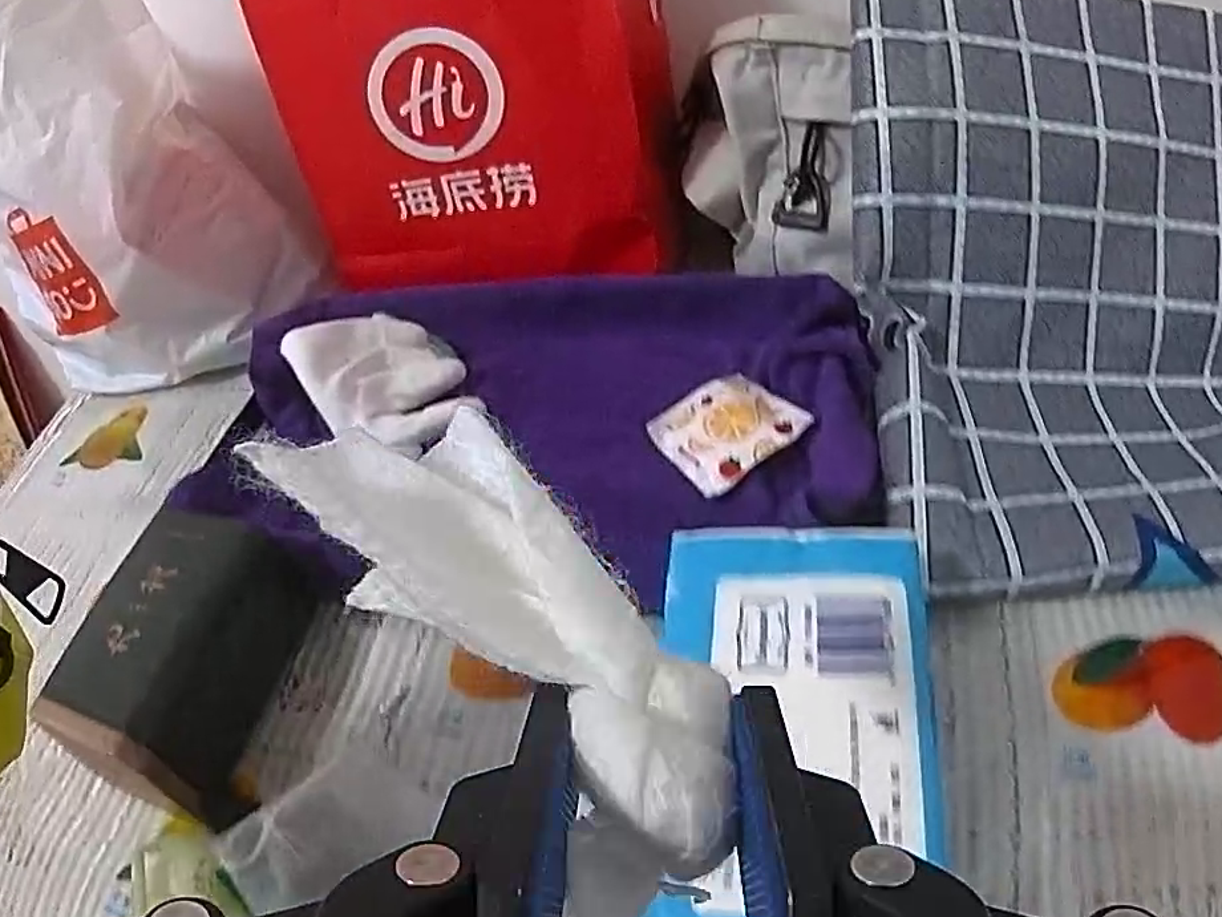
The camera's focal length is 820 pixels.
Which direction on screen, down or up, brings the purple towel located at <574, 362> to the grey bag located at <767, 170>?
up
Which way, left or right, should the grey bag located at <767, 170> be dragged across the image to reach the purple towel located at <574, 362>?
left
Is the small fruit-print packet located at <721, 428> narrow enough for a parallel gripper with a 1 inch stroke? True or false?
false
With respect to the small fruit-print packet located at <721, 428>, what is the relative position of the purple towel located at <574, 362> along the camera's left/right, up/down and forward/back axes?
3.1 inches left, 1.7 inches up, 2.7 inches forward
